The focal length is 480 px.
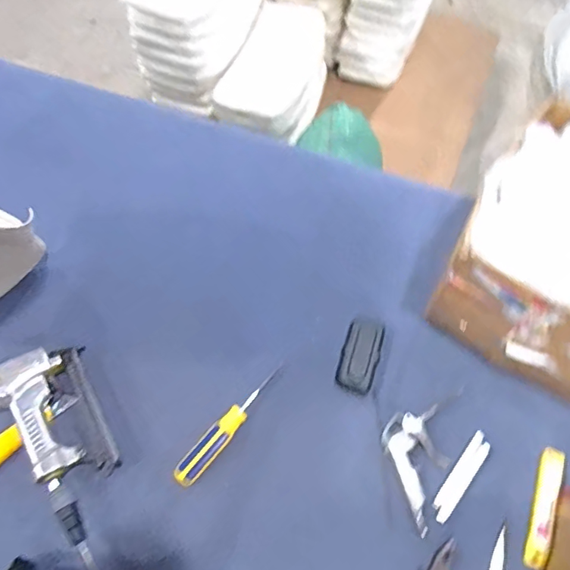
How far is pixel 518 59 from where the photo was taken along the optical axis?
216.2cm

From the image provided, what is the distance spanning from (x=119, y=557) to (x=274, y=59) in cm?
136.3

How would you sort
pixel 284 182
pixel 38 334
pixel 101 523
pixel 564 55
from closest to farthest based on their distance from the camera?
pixel 101 523
pixel 38 334
pixel 284 182
pixel 564 55

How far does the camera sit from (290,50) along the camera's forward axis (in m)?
1.473

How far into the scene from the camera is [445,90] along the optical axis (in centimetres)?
196.5

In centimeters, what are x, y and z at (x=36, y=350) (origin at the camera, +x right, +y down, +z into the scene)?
(-34.6, 9.1, 66.8)

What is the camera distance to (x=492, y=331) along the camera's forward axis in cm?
64.7

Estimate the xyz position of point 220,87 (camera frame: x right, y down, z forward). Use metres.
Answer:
(-0.183, -0.561, 1.358)

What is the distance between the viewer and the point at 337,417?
0.656 meters

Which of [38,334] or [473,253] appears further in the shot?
[38,334]

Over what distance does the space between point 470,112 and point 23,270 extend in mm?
1823

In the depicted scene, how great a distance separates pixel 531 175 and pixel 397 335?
277mm

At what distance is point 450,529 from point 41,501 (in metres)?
0.540

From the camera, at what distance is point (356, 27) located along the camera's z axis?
1.582 metres

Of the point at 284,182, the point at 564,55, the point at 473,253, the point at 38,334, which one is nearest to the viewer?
the point at 473,253

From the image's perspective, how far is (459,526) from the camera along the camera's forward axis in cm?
59.8

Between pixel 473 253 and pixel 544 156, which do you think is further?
pixel 544 156

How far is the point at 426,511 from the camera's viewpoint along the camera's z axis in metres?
0.603

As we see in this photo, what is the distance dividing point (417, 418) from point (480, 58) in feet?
5.670

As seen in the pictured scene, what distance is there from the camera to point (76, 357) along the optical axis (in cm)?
68.4

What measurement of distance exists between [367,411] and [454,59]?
1739 mm

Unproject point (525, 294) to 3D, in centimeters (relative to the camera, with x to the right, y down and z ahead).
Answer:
(26.6, 1.1, 53.1)
